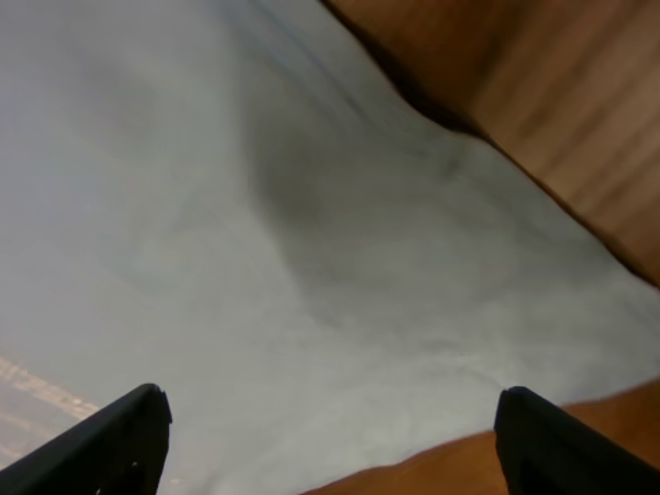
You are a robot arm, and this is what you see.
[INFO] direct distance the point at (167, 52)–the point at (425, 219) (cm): 8.4
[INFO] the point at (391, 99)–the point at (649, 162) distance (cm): 6.7
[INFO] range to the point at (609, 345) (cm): 15.2
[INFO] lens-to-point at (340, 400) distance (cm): 20.4
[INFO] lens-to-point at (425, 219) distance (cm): 13.3
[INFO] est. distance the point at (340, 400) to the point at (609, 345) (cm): 11.1
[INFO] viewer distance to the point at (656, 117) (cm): 10.3
